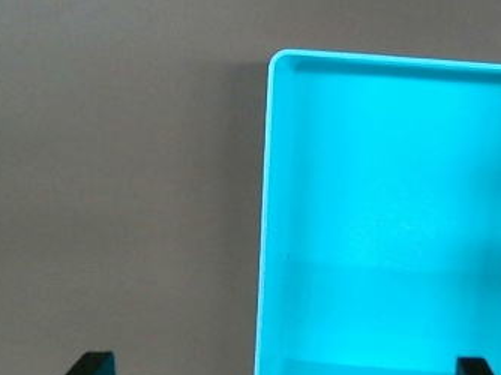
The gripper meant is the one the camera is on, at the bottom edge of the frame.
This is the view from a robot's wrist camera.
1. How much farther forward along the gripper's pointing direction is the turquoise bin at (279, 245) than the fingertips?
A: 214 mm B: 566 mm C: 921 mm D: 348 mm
D
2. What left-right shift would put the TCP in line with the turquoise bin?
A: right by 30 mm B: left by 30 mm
B
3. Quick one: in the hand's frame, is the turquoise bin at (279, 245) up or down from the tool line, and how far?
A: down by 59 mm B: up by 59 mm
A
